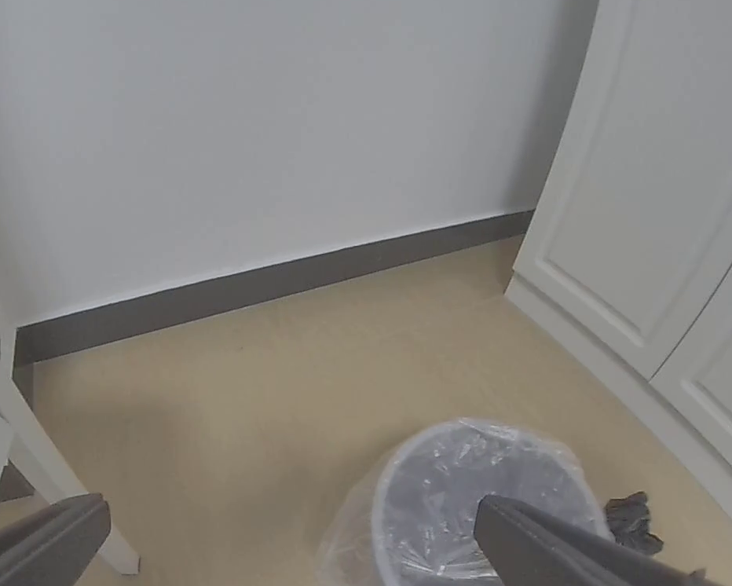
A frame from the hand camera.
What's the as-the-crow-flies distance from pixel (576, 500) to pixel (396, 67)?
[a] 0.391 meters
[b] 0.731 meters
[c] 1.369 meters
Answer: [b] 0.731 meters
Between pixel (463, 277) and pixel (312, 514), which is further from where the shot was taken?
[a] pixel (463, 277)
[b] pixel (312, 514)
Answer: [a] pixel (463, 277)
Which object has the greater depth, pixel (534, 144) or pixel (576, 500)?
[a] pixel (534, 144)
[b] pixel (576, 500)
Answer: [a] pixel (534, 144)
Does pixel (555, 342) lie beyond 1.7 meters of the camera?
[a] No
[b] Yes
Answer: [a] No
